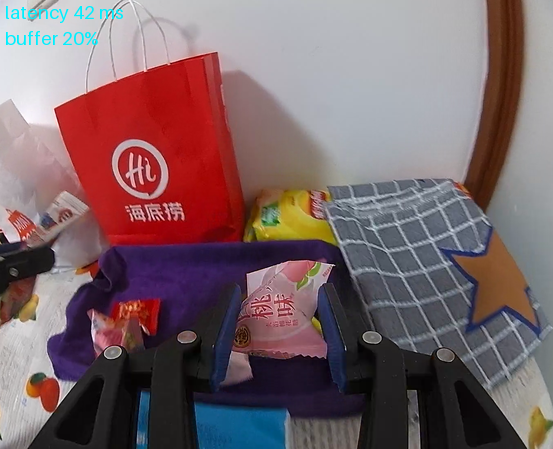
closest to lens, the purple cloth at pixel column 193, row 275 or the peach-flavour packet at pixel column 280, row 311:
peach-flavour packet
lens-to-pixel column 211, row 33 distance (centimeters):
26.1
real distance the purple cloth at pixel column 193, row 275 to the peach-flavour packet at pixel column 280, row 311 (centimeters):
24.7
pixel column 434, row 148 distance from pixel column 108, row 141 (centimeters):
51.3
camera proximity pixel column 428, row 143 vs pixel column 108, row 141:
pixel column 108, row 141
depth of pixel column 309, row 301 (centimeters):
11.8
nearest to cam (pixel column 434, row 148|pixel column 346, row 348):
pixel column 346, row 348
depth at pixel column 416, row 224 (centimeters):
32.7
